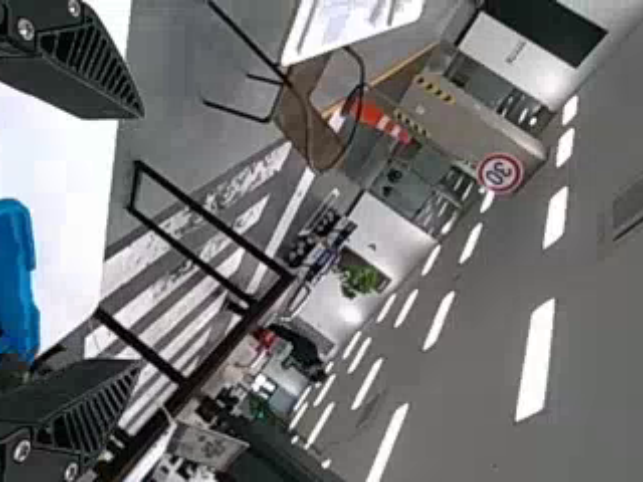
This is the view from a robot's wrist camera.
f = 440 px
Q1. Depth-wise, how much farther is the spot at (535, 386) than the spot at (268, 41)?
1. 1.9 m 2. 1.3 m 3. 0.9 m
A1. 3.

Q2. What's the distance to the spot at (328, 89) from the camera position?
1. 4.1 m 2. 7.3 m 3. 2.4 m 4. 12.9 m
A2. 1.

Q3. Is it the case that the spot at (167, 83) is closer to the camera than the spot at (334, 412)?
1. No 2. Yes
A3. 2.

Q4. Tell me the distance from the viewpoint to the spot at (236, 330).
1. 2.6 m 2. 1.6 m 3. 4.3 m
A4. 2.

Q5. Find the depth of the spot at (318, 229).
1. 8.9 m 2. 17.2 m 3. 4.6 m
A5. 1.

